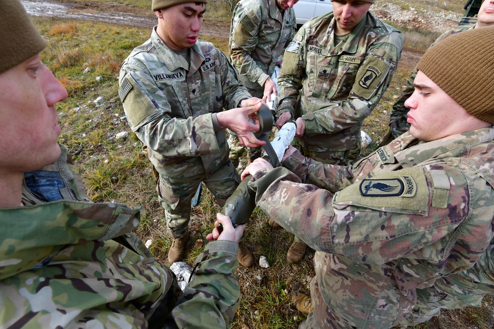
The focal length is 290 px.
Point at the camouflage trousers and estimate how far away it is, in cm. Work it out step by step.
Pixel: (187, 189)
Edges: (164, 209), (234, 168)
Span in pixels = sqrt((234 - 164)^2 + (209 - 168)^2) = 81 px
Actual span ≈ 50.3 cm
Depth = focal length * actual span / span in pixels = 290 * 50.3 / 81 = 180.1 cm
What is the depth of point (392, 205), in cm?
88.8
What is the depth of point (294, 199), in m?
1.020
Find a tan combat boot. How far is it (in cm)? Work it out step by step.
Pixel: (177, 248)
Edges: (170, 263), (187, 232)
Span in pixels = sqrt((187 - 170)^2 + (263 - 232)^2) = 35 px
Actual span ≈ 24.1 cm
Depth = focal length * actual span / span in pixels = 290 * 24.1 / 35 = 199.7 cm
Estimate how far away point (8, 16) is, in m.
0.727
